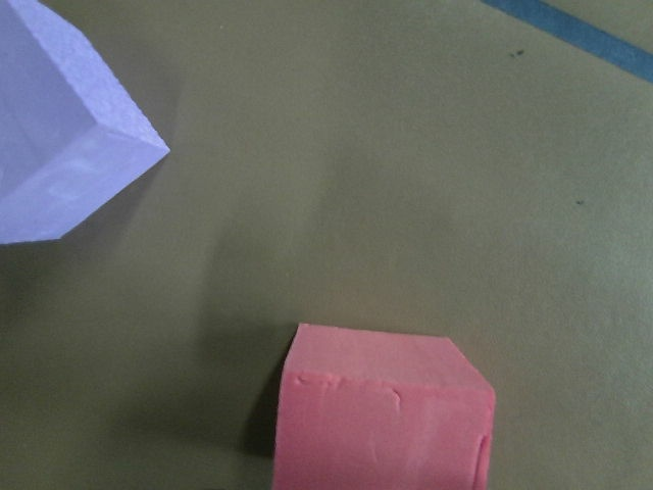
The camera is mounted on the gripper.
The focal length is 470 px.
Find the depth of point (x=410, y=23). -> It's 19.2 centimetres away.
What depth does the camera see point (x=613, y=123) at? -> Maybe 19.3 centimetres.
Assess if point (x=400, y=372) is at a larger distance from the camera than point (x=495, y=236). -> no
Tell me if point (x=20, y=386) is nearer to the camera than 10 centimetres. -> no
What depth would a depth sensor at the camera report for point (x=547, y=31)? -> Roughly 19.1 centimetres.
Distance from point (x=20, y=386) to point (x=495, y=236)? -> It comes to 21.3 centimetres.
